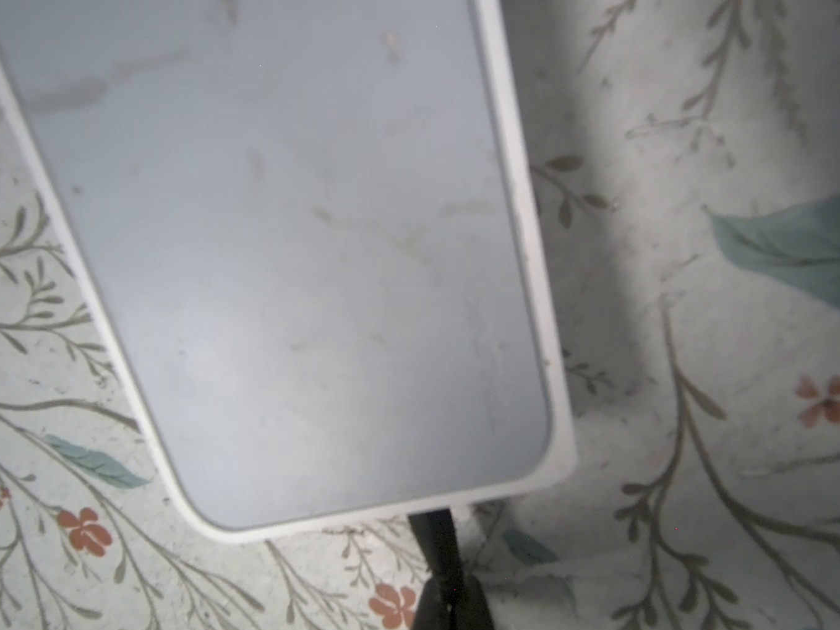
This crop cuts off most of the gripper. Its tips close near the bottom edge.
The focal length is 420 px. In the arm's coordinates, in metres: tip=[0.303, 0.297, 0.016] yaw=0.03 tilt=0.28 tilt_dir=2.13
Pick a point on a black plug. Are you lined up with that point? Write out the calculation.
Black plug: at (433, 536)
Spot straight below the gripper: (452, 580)
Offset right in the image ≈ -0.002 m
Offset up in the image ≈ 0.018 m
Image right, in the arm's axes = (cos(yaw), sin(yaw)) = (cos(0.03), sin(0.03)) = (1.000, 0.030)
Image up, in the arm's axes = (-sin(yaw), cos(yaw)) = (-0.030, 1.000)
Move = offset right × image right + offset up × image up = -0.002 × (1.000, 0.030) + 0.018 × (-0.030, 1.000) = (-0.003, 0.018) m
New position = tip + move = (0.303, 0.297) + (-0.003, 0.018) = (0.300, 0.315) m
Distance to move = √((-0.003)² + 0.018²) = 0.018 m
Lined up (within 0.02 m)? 0.018 < 0.02, so yes
